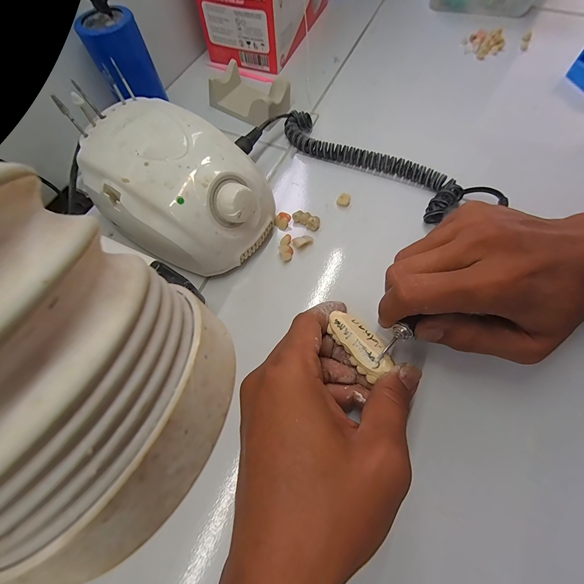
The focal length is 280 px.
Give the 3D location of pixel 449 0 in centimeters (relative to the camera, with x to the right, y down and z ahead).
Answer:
(22.5, -41.5, 40.5)

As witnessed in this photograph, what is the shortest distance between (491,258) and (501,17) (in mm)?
484

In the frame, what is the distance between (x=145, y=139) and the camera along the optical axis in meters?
0.205

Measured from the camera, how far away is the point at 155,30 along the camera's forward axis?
51.15 inches

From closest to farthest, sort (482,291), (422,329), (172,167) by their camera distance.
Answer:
(482,291), (422,329), (172,167)

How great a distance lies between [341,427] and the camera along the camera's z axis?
144mm

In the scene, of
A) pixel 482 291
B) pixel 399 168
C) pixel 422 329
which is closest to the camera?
pixel 482 291

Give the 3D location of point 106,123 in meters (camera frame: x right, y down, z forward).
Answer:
(-0.141, -0.127, 0.215)

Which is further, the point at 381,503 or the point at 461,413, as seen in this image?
the point at 461,413

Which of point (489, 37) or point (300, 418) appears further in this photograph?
point (489, 37)

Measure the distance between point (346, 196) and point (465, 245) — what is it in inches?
5.29

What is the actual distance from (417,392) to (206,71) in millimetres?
464

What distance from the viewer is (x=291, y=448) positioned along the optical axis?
130mm

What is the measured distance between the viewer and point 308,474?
0.126 metres

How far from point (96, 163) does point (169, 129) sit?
58 mm

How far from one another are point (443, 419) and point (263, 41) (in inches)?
17.14

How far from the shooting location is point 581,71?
1.069 feet

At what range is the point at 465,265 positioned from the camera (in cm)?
16.4

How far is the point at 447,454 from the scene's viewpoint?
0.193 m

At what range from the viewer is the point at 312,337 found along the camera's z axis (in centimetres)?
17.2

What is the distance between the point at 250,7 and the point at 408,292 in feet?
1.188

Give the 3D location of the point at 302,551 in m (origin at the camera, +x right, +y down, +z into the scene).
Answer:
(0.004, 0.105, 0.115)

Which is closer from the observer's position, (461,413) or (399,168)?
(461,413)
